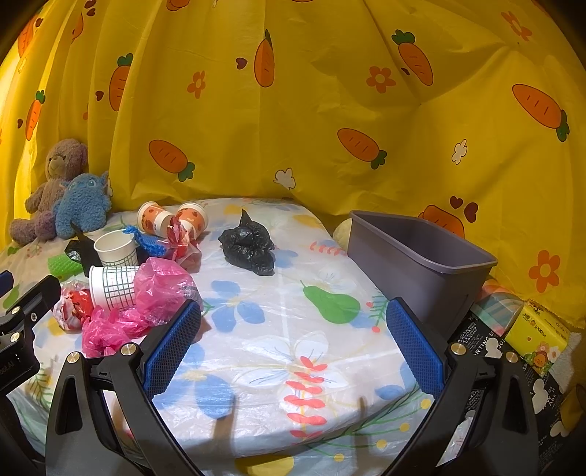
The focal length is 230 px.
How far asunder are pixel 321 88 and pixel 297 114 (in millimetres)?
121

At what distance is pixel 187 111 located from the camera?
0.511m

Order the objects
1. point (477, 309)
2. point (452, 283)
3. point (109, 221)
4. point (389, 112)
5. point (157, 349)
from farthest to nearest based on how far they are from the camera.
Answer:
point (389, 112) > point (109, 221) > point (477, 309) > point (452, 283) > point (157, 349)

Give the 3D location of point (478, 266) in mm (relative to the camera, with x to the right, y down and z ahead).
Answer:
(262, 37, 235)

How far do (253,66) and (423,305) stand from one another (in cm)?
56.5

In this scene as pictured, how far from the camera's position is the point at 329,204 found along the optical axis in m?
0.657

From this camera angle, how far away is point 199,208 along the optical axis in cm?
42.8

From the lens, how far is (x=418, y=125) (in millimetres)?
544

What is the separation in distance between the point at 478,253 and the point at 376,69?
52.9 centimetres

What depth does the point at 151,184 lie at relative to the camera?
0.552 m

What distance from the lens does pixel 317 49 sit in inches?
18.70

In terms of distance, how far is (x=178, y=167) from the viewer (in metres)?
0.584

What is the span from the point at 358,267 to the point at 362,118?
0.457m

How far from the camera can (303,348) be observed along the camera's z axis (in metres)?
0.217

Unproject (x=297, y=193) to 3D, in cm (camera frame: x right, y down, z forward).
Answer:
(1.8, -12.4, 60.1)

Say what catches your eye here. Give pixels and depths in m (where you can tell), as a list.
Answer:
- grey bin [421,256]
- yellow carrot-print curtain [293,110]: 0.533 m
- yellow tissue pack [538,341]

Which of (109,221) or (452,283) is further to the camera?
(109,221)

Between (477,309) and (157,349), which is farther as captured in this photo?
(477,309)
